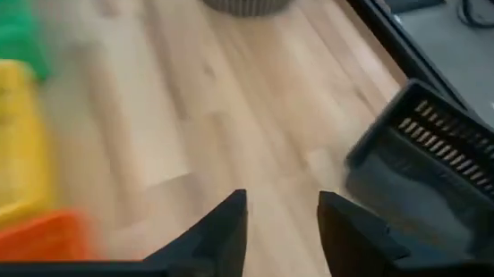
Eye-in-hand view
Which would be closer to the fingertips, the green basket at (6, 27) or the black basket at (442, 176)? Answer in a sentence. The black basket sits closer.
What's the approach-axis offset to the orange basket at (46, 239) from the fingertips? Answer in a sentence. I'd say 4.3 cm.
The orange basket at (46, 239) — how much sideways and how much up or down to line up? Answer in a sentence. Jog 13.5 cm to the left and 5.1 cm down.
